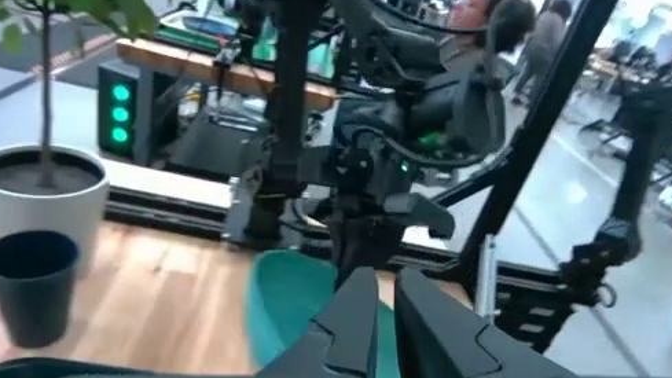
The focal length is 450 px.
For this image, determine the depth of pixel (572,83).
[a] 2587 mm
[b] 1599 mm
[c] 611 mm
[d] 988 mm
[c] 611 mm
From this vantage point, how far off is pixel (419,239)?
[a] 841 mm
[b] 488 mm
[a] 841 mm
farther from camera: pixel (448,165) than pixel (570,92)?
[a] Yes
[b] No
[b] No
